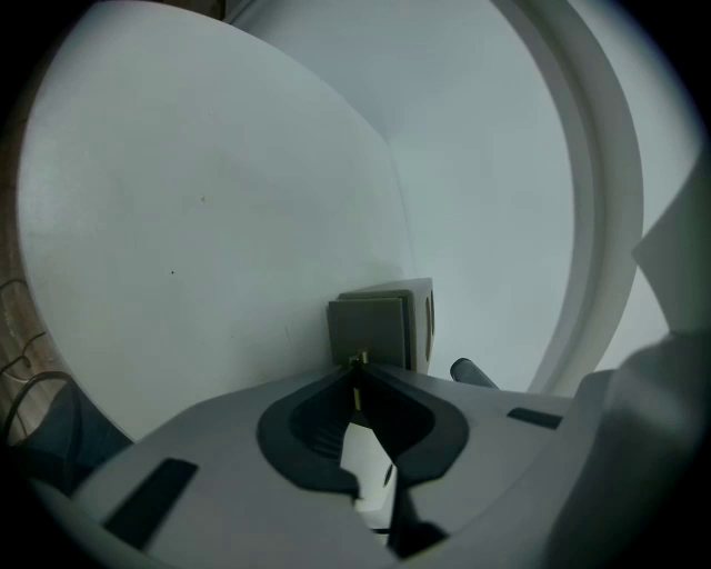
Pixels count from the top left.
(1) Using depth, how far is the spot at (476,256) from the spot at (326,352)? Round it.
Solution: Around 0.52 metres.
(2) For the spot at (442,339) and the spot at (260,377), whose distance to the camera is larger?
Solution: The spot at (442,339).
(3) If I drew a straight line from the spot at (229,309) to the spot at (457,171), how long would it be? Round it.
Solution: Around 0.56 metres.
(4) Nearer to camera: the spot at (457,171), or the spot at (229,309)?
Solution: The spot at (229,309).
(5) How far does the spot at (320,226) lie from the point of view of this shot? Round it.
Solution: Around 0.15 metres.
